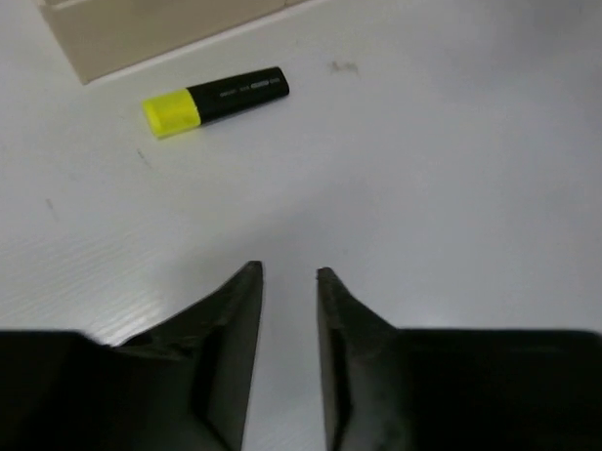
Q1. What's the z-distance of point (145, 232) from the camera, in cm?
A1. 25.3

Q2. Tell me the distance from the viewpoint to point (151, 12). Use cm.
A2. 23.4

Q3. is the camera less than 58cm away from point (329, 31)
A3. Yes

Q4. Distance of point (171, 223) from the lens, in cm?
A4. 25.9

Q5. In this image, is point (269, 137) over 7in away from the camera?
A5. Yes

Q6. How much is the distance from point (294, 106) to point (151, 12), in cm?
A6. 11.4

